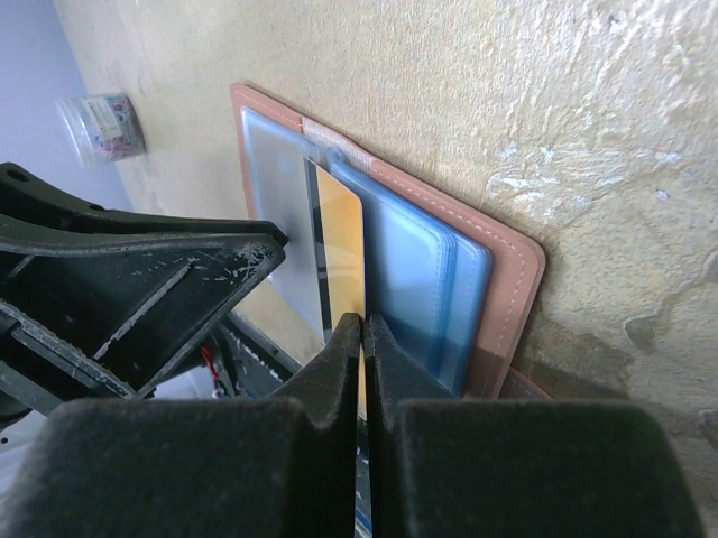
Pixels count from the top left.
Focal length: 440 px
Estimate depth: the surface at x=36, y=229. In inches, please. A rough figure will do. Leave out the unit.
6
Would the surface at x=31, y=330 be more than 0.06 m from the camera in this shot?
yes
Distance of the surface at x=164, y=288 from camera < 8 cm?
no
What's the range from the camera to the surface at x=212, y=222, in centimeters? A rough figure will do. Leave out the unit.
18
